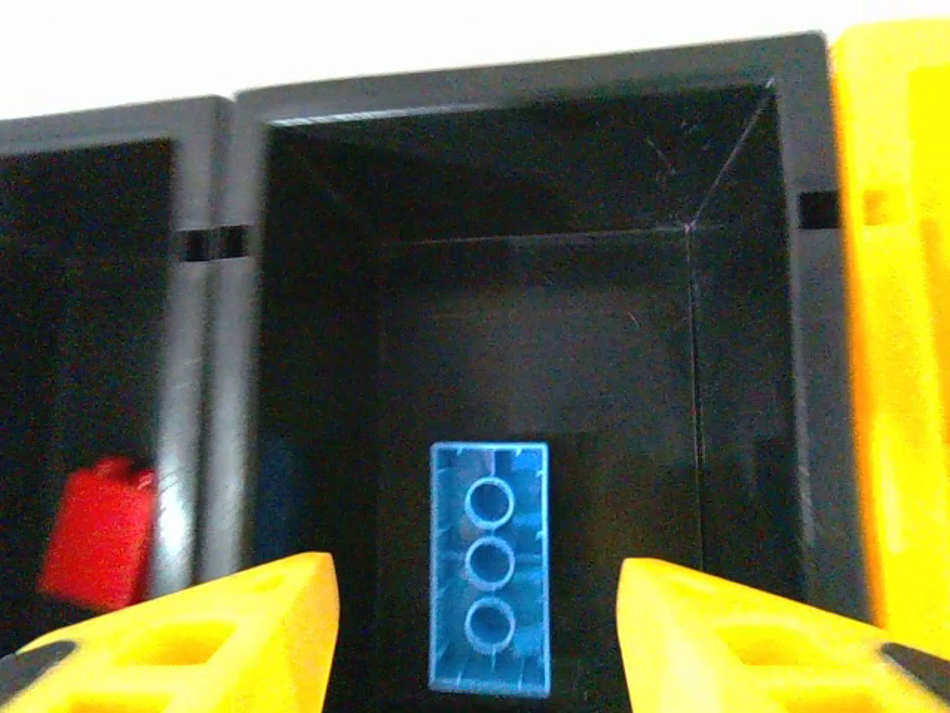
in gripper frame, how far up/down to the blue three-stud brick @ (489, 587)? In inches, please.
1.8 in down
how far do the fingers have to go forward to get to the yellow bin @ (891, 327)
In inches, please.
Roughly 0.9 in
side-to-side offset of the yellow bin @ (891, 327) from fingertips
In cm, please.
6.9 cm right
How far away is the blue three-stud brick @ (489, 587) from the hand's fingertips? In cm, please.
Roughly 6.4 cm
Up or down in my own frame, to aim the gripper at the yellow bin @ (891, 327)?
Up
